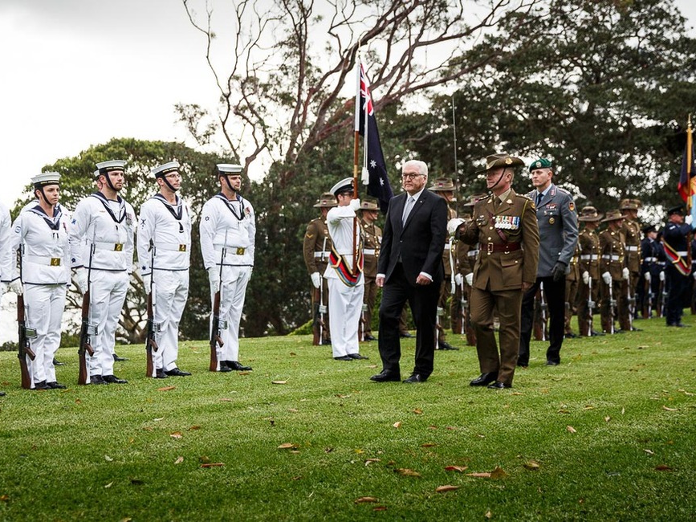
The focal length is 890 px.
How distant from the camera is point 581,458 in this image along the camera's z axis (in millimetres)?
5376

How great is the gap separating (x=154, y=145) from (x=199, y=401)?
59.6 ft

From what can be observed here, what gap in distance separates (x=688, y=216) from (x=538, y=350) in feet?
21.7

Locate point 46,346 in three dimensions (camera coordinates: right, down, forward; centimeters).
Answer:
(-306, 87, 896)

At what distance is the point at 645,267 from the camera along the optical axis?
2198 cm

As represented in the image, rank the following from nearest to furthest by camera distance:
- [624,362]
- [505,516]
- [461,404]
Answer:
[505,516]
[461,404]
[624,362]

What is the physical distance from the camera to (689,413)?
6529 mm

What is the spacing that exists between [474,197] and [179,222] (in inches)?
241

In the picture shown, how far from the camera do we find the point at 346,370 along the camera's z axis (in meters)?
9.77

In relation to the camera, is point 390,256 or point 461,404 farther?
point 390,256

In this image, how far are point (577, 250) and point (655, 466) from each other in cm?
1010

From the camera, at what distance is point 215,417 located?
6705mm

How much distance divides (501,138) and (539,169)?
18417 millimetres

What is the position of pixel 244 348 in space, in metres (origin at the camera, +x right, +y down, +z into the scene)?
(-1.59, 1.34, 13.62)

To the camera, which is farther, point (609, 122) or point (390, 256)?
point (609, 122)

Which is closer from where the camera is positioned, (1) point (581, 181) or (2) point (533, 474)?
(2) point (533, 474)

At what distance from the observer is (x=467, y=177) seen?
28136 mm

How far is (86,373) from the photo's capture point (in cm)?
906

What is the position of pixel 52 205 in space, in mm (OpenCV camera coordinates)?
(-3037, -574, 9090)

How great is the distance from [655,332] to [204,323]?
1301 centimetres

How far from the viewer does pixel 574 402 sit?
7144 millimetres

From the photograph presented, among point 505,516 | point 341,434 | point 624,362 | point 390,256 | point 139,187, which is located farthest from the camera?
point 139,187

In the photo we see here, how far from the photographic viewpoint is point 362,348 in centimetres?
1313
